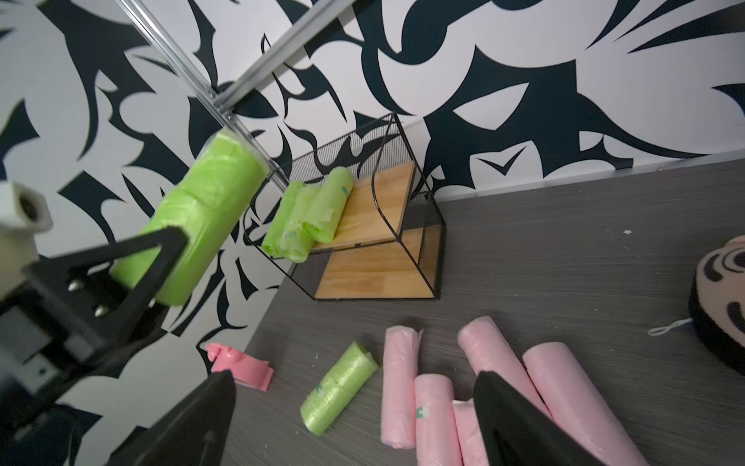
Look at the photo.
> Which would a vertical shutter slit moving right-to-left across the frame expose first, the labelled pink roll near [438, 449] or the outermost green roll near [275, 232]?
the labelled pink roll
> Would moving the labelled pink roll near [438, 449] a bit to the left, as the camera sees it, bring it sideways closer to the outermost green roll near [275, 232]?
yes
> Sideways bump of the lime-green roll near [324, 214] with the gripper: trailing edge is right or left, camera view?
right
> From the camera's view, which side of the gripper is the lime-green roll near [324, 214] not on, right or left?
right
